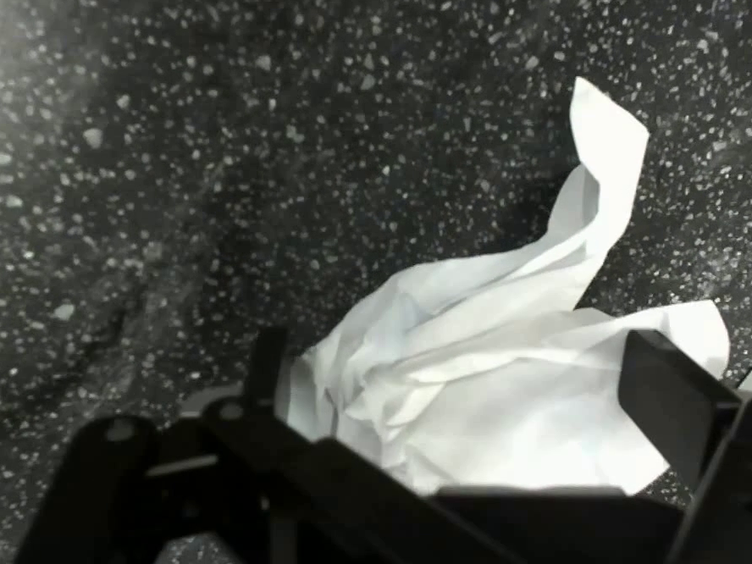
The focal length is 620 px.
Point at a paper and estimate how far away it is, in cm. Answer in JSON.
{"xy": [460, 376], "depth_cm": 17.6}
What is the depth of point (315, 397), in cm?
18.4
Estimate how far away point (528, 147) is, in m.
0.175
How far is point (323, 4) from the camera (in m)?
0.144
